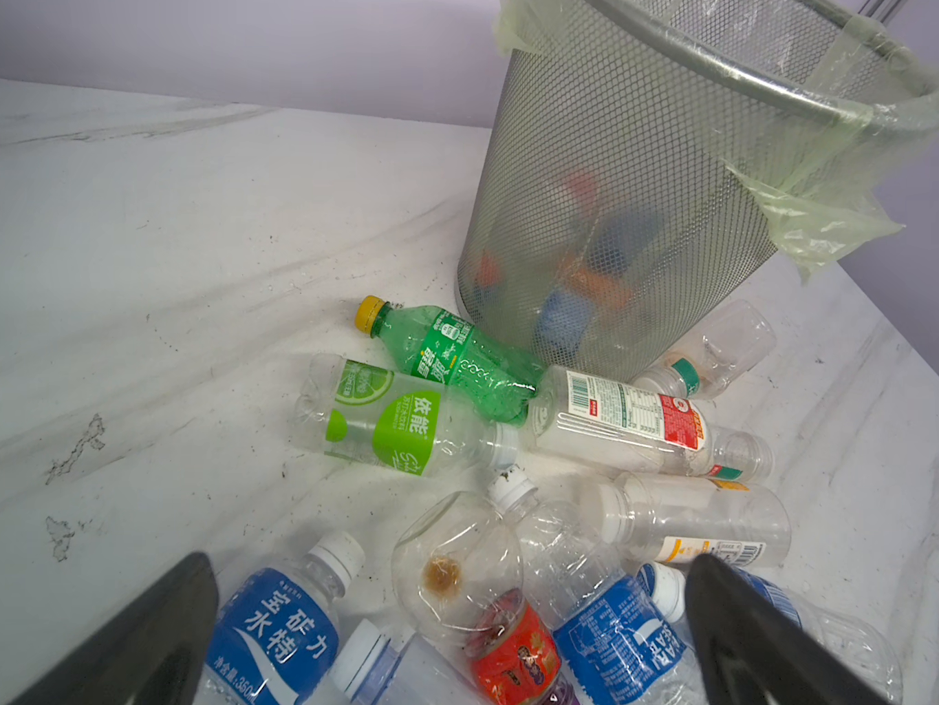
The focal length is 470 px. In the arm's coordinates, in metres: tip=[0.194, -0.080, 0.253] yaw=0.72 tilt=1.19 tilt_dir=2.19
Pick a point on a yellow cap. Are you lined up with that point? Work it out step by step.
Yellow cap: at (368, 311)
Spot straight below the gripper: (358, 691)
Gap right in the image: about -0.022 m, ignoring height (the point only appears right of the landing spot because of the viewpoint)
Gap up in the image: about 0.235 m
Image right, in the arm's axes = (cos(yaw), sin(yaw)) = (cos(0.72), sin(0.72)) = (0.752, 0.659)
Image up, in the arm's axes = (-sin(yaw), cos(yaw)) = (-0.659, 0.752)
Move = gap right * image right + gap up * image up = -0.022 * (0.752, 0.659) + 0.235 * (-0.659, 0.752) = (-0.171, 0.162) m
Target = tip + move = (0.194, -0.080) + (-0.171, 0.162) = (0.023, 0.082) m
Distance to move = sqrt((-0.171)^2 + 0.162^2) = 0.236 m
Lined up (within 0.02 m)? 0.236 >= 0.02, so no
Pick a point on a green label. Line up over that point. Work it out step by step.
Green label: at (405, 428)
Spot straight below the gripper: (358, 691)
Gap right in the image: about 0.013 m
Gap up in the image: about 0.133 m
Image right, in the arm's axes = (cos(yaw), sin(yaw)) = (cos(0.72), sin(0.72)) = (0.752, 0.659)
Image up, in the arm's axes = (-sin(yaw), cos(yaw)) = (-0.659, 0.752)
Move = gap right * image right + gap up * image up = 0.013 * (0.752, 0.659) + 0.133 * (-0.659, 0.752) = (-0.078, 0.109) m
Target = tip + move = (0.194, -0.080) + (-0.078, 0.109) = (0.116, 0.029) m
Distance to move = sqrt((-0.078)^2 + 0.109^2) = 0.134 m
Already lined up (within 0.02 m)? 0.134 >= 0.02, so no
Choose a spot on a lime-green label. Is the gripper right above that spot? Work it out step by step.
Lime-green label: at (364, 383)
Spot straight below the gripper: (358, 691)
Gap right in the image: about -0.019 m
Gap up in the image: about 0.160 m
Image right, in the arm's axes = (cos(yaw), sin(yaw)) = (cos(0.72), sin(0.72)) = (0.752, 0.659)
Image up, in the arm's axes = (-sin(yaw), cos(yaw)) = (-0.659, 0.752)
Move = gap right * image right + gap up * image up = -0.019 * (0.752, 0.659) + 0.160 * (-0.659, 0.752) = (-0.120, 0.108) m
Target = tip + move = (0.194, -0.080) + (-0.120, 0.108) = (0.074, 0.028) m
Distance to move = sqrt((-0.120)^2 + 0.108^2) = 0.161 m
Lined up (within 0.02 m)? 0.161 >= 0.02, so no
